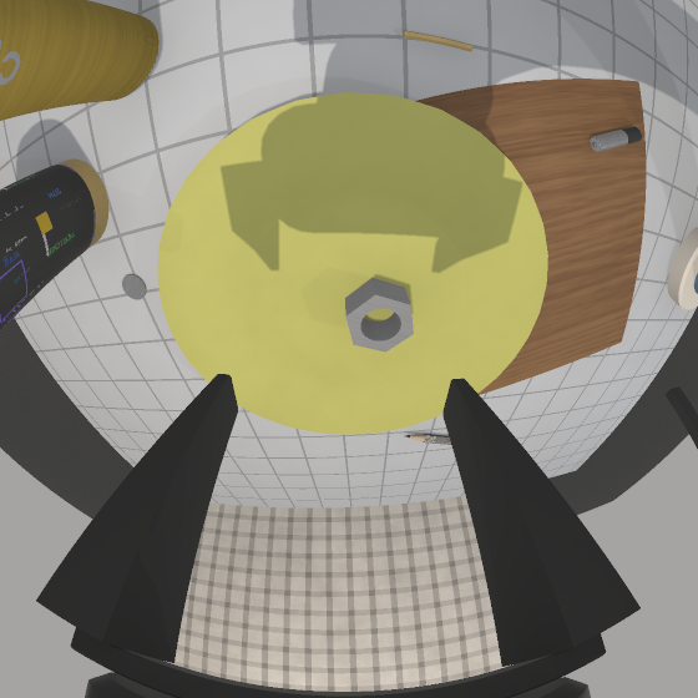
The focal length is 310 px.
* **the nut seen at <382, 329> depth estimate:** 20.3 centimeters.
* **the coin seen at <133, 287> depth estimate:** 18.3 centimeters.
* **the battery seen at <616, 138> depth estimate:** 10.9 centimeters.
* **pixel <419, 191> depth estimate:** 14.8 centimeters.
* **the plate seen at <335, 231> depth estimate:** 16.7 centimeters.
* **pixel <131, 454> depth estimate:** 35.3 centimeters.
